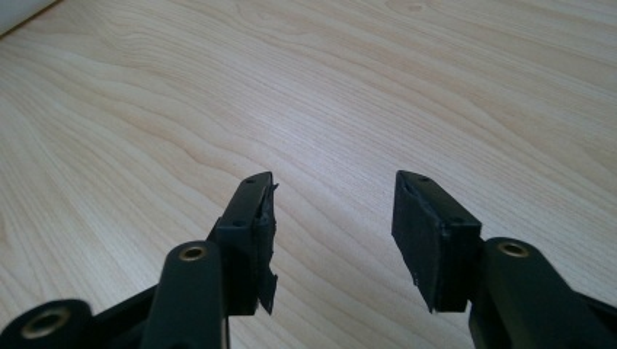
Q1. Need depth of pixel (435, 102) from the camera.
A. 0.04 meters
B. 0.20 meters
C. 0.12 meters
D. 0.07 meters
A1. B. 0.20 meters

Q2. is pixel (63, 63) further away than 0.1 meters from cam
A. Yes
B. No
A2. A. Yes

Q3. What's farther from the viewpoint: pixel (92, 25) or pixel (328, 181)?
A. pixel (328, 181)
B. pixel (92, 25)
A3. B. pixel (92, 25)

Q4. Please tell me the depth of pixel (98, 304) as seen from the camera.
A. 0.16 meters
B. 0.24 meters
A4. A. 0.16 meters

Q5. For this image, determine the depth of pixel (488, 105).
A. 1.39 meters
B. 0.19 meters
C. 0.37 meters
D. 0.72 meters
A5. B. 0.19 meters

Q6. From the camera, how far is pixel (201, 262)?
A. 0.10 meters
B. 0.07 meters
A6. B. 0.07 meters

